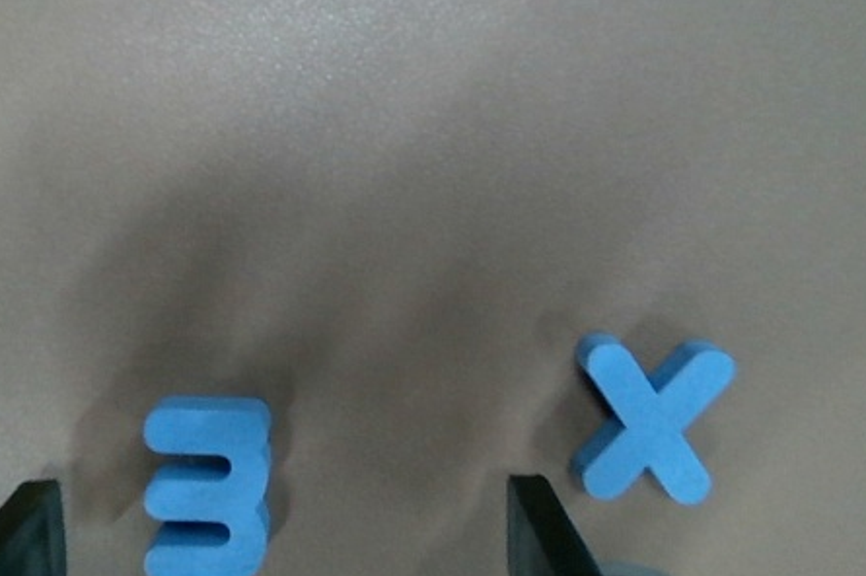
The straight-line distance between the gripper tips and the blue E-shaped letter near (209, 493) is 3cm.
